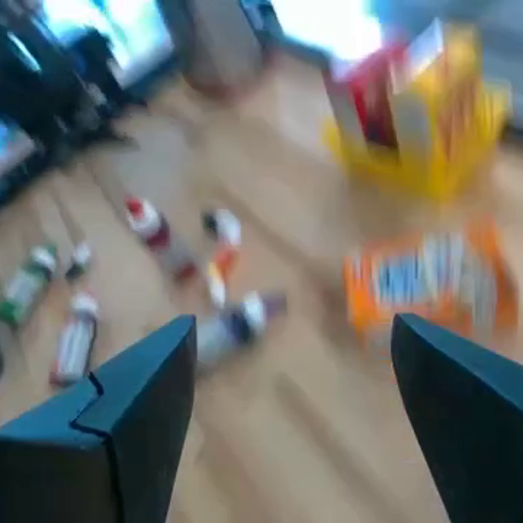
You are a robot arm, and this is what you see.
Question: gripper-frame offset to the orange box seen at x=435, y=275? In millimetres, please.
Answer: right: 124 millimeters, down: 86 millimeters, forward: 241 millimeters

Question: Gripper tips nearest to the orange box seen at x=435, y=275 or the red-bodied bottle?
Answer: the orange box

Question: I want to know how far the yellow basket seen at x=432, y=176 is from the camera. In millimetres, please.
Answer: 421 millimeters

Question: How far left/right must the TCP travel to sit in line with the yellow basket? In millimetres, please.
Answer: right: 142 millimeters

